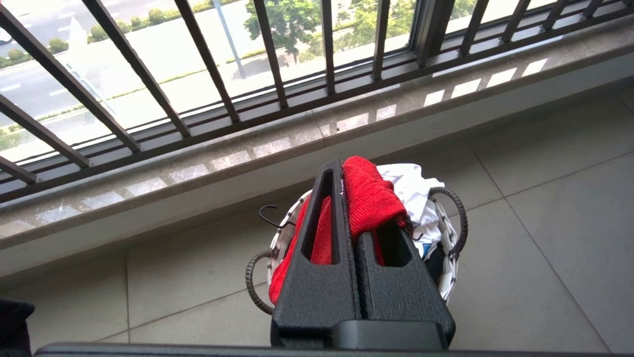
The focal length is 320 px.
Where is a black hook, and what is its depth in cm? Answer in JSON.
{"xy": [269, 206], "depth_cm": 102.0}
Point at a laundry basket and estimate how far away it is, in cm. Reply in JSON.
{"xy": [441, 263], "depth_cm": 61.7}
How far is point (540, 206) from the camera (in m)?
0.966
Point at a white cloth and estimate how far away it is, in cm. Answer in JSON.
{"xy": [412, 186], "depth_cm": 64.3}
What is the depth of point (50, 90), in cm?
64.2
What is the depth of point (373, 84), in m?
0.826
